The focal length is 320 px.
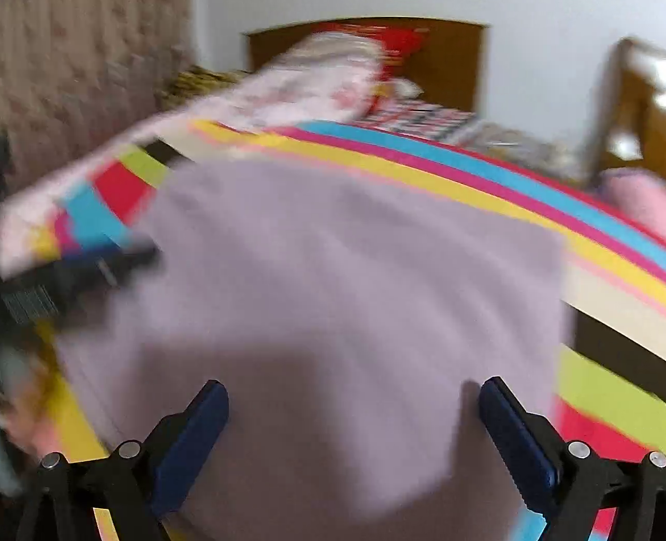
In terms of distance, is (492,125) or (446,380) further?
(492,125)

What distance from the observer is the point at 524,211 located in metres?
0.32

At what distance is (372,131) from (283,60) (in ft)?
3.66

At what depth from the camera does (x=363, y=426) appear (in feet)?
0.36

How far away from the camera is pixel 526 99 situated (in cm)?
109.4

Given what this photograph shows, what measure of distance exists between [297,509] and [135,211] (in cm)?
38.4

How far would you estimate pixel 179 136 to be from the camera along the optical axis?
1.675 feet

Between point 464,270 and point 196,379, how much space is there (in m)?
0.14

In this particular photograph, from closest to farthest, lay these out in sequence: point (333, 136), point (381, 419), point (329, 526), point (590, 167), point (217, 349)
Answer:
point (329, 526) → point (381, 419) → point (217, 349) → point (333, 136) → point (590, 167)

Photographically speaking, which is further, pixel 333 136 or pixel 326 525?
pixel 333 136

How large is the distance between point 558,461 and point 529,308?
0.347 ft

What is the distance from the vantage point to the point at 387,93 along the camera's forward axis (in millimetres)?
1171

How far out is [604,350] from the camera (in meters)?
0.17

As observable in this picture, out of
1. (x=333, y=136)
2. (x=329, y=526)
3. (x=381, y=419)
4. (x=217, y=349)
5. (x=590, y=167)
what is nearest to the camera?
(x=329, y=526)

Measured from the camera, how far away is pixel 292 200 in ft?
0.69

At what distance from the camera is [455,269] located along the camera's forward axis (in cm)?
16.4

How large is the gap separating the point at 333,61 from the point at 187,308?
1278mm

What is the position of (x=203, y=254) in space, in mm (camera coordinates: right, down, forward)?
(-76, -10, 176)

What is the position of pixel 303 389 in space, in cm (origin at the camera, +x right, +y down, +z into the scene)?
(-1.2, 4.7, 12.1)

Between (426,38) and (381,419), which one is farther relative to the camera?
(426,38)

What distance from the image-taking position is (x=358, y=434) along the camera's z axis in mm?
108

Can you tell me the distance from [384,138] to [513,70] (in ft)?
3.71

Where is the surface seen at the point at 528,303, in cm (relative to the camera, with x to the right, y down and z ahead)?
(10.4, 1.6, 14.8)
